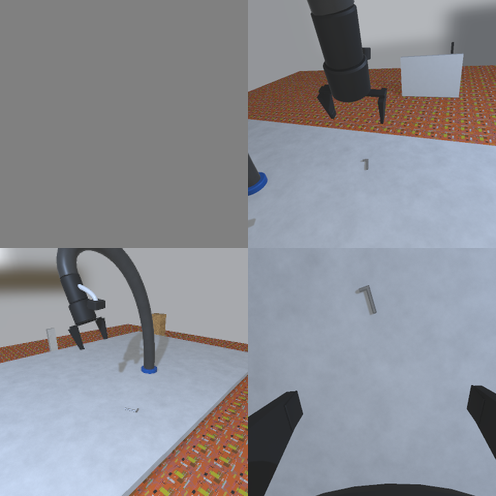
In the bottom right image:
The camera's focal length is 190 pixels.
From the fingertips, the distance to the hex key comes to 27.9 centimeters.
